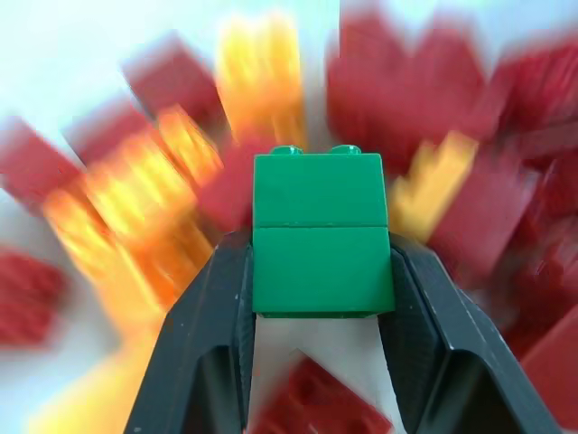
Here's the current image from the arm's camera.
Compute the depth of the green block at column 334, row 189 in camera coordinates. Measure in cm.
8.4
